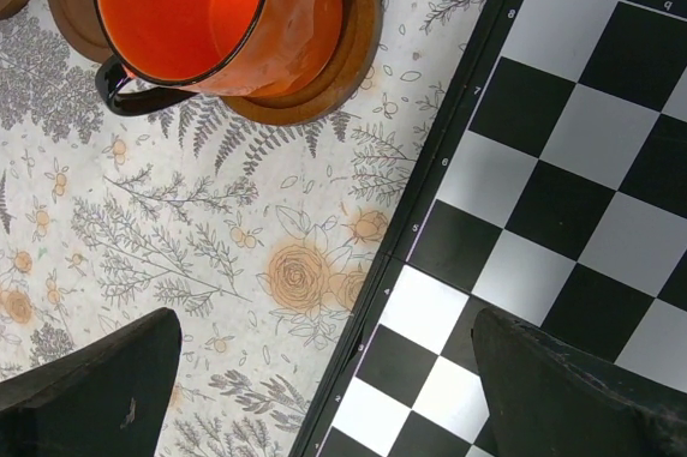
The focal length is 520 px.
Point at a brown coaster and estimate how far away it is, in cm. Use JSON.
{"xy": [297, 108], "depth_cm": 28.5}
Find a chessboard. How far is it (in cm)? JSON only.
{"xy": [615, 208], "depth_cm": 22.7}
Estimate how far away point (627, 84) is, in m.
0.217
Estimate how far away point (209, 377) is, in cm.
35.4
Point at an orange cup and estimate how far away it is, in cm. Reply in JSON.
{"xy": [220, 28], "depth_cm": 28.8}
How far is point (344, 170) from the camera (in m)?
0.293
